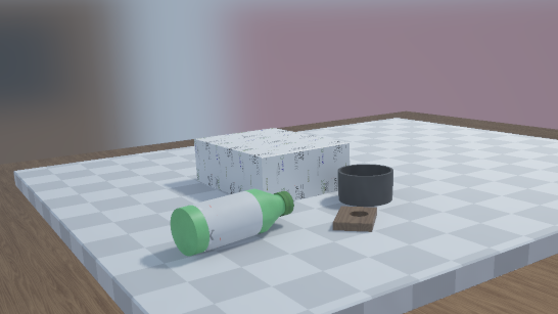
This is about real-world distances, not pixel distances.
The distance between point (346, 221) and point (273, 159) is 15.5 centimeters.
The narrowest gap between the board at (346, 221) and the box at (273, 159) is 9.0 centimeters.
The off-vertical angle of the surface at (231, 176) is 0 degrees.
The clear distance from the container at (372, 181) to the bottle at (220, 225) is 10.9 centimeters.
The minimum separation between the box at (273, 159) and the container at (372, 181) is 2.1 centimeters.
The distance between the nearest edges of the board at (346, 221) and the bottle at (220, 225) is 5.2 centimeters.
